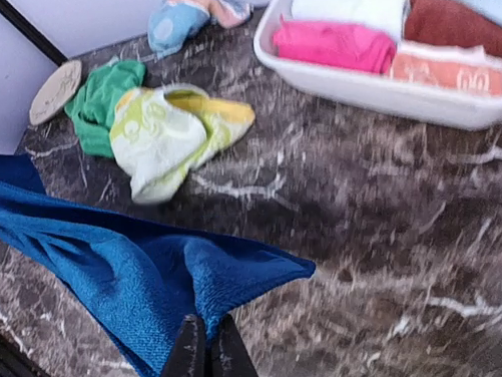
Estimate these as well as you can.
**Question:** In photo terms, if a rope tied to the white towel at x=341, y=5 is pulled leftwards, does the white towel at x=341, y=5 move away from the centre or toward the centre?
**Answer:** Toward the centre

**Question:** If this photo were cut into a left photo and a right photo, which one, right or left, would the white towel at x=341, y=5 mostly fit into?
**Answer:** Right

